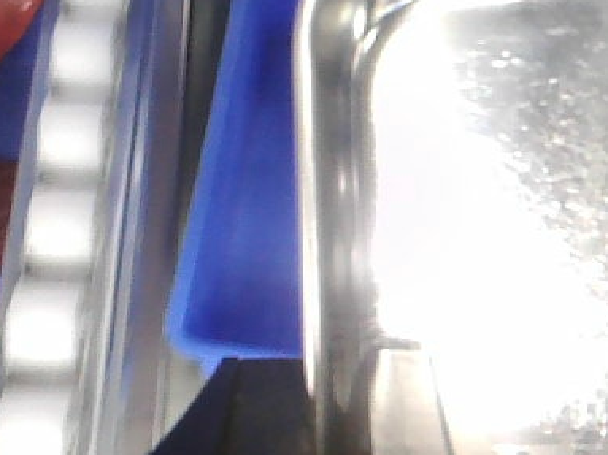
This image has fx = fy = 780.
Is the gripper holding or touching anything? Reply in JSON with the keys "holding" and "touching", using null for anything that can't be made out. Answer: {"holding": null, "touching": null}
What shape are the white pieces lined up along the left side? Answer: Rounded, roughly rectangular
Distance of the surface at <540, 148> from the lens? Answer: approx. 16.3 centimeters
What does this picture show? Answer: It is a blurry close-up of a shiny metal surface with a raised rim, next to a blue plastic container and a metal rail with a row of bright white segments.
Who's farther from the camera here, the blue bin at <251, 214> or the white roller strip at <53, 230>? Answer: the blue bin
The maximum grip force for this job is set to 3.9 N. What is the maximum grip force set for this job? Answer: 3.9 N
